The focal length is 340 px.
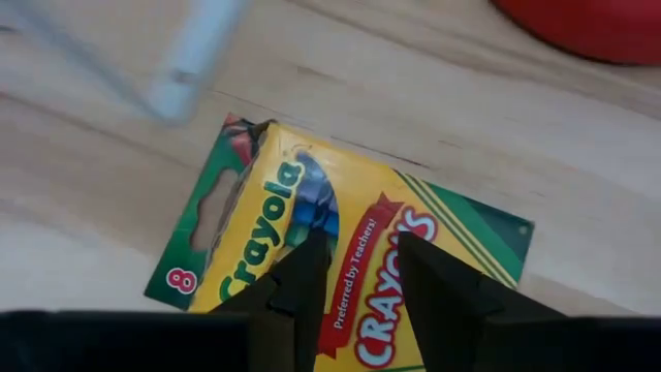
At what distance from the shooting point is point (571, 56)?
0.129 m

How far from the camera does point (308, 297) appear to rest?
0.237ft

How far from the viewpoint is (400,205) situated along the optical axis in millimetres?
103

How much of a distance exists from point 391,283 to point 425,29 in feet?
0.313

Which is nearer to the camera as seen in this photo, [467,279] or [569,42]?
[467,279]

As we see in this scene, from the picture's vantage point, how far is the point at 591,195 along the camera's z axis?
0.394ft

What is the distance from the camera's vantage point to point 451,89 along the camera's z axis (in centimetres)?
12.5

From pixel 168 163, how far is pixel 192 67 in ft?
0.119

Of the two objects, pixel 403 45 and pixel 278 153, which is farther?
pixel 403 45

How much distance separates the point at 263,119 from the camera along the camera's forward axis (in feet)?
0.396

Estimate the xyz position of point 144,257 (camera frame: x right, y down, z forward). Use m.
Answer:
(-0.062, 0.023, 0.111)

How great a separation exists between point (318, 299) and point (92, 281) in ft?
0.259

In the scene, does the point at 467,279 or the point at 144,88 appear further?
the point at 144,88

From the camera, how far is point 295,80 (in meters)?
0.123

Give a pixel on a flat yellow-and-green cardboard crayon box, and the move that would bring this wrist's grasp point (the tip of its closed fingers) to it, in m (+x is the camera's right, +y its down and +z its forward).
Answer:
[341,248], offset (-0.008, 0.000, -0.008)

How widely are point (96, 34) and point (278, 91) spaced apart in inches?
2.80

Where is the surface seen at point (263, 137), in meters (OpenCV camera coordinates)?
(-0.022, -0.016, 0.108)

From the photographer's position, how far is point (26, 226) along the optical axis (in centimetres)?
11.2
